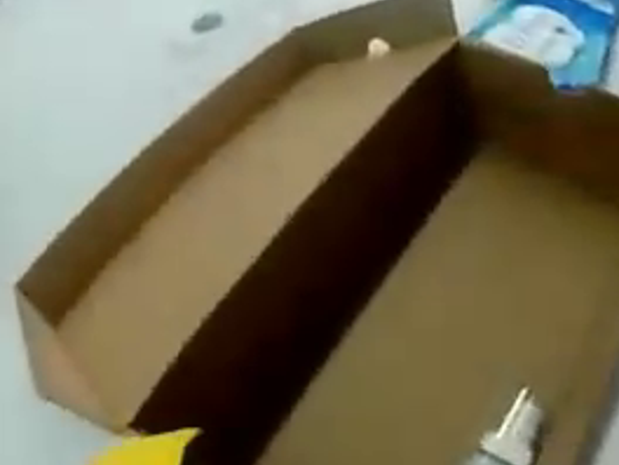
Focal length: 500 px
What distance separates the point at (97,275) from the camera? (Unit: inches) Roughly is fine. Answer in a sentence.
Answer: The distance from the camera to the point at (97,275) is 12 inches.
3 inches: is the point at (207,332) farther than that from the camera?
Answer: Yes
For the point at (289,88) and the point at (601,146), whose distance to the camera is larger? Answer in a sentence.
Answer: Between the point at (289,88) and the point at (601,146), the more distant from the lens is the point at (289,88).
